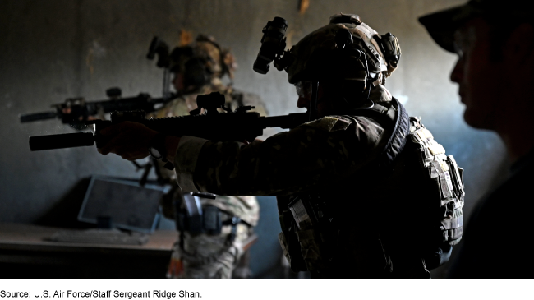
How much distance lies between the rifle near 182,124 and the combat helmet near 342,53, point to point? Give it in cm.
Close to 44.2 cm.
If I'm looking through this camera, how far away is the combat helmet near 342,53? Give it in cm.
Maybe 176.4 cm.
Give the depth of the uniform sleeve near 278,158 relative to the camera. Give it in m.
The depth is 1.572 m.
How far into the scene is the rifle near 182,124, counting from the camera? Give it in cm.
The depth is 179.2 cm.
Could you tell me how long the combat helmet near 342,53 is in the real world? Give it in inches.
Looks like 12.4 in.
